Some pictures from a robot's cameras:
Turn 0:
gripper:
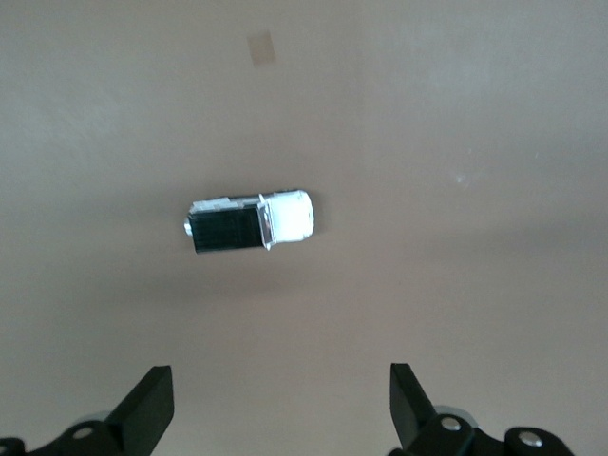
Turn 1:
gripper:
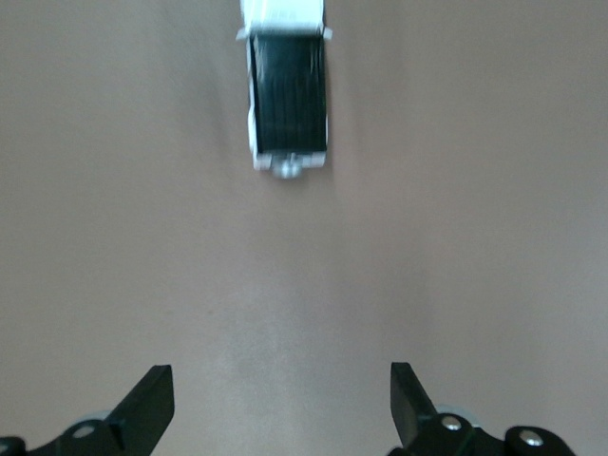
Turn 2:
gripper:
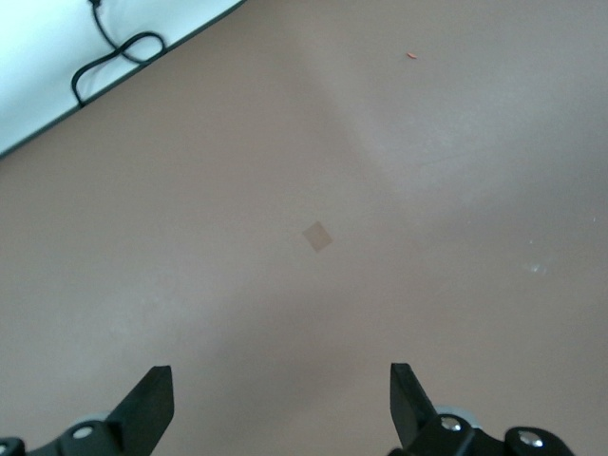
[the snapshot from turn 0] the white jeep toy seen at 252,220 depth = 36.6 centimeters
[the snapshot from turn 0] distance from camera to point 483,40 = 35.8 centimeters
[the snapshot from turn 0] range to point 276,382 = 47.5 centimeters
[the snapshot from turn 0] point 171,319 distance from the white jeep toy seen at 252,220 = 18.8 centimeters
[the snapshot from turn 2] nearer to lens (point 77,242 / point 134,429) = point 134,429
